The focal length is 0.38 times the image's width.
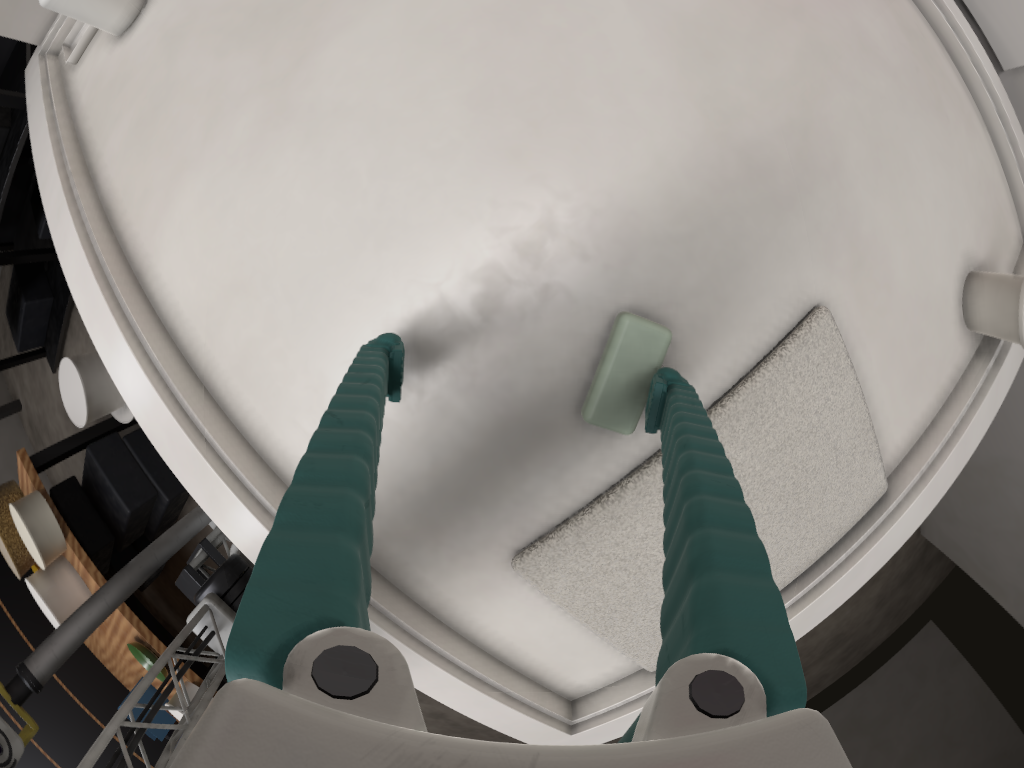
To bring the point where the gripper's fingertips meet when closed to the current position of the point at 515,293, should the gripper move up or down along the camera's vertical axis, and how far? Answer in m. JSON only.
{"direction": "up", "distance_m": 0.071}

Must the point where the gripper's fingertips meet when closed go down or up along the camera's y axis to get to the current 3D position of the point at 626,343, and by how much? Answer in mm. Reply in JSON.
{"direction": "up", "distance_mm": 28}

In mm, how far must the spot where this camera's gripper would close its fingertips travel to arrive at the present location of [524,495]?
130

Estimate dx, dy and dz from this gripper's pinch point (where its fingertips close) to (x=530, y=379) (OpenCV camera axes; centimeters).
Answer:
(0.4, 0.0, 3.7)

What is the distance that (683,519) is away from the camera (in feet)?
0.346

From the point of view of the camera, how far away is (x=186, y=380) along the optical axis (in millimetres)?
335

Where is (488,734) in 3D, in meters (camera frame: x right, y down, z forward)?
(-0.150, 2.238, 1.800)

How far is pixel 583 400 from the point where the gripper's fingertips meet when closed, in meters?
0.068

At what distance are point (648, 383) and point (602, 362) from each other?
0.043 m

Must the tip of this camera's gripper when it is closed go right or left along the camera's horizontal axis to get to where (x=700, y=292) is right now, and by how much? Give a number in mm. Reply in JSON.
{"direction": "right", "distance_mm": 155}

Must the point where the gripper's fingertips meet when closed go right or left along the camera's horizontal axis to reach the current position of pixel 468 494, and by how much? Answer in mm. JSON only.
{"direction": "left", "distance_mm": 54}

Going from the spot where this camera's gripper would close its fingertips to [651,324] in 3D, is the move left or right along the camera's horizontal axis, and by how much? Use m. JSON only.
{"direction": "right", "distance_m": 0.101}

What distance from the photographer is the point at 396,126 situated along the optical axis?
28.6cm

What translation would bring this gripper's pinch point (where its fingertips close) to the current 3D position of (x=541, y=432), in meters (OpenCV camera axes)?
(0.015, 0.048, 0.049)

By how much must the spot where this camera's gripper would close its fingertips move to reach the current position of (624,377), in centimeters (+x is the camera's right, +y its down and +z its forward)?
(8.0, -0.1, 0.9)

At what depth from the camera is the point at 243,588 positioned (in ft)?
1.780

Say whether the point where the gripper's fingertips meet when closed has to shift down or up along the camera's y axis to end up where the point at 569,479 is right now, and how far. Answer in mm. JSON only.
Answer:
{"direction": "down", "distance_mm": 95}

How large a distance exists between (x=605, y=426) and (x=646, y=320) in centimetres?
9.5

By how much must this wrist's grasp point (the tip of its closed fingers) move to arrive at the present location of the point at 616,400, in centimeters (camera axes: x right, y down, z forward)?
(7.5, 1.8, 1.4)

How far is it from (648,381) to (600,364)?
0.043m
